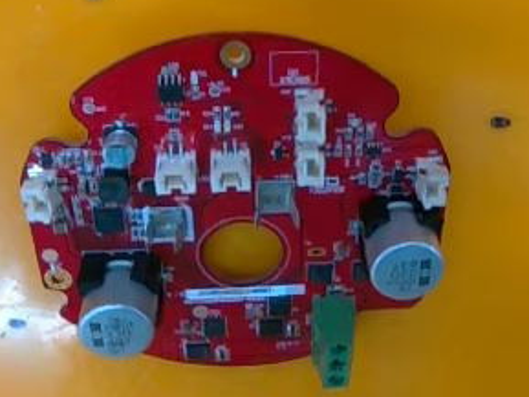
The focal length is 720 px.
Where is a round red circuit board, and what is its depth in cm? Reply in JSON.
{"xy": [248, 198], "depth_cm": 15.4}
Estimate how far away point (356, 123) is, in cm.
14.8
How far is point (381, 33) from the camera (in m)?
0.16
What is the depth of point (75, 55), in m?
0.15
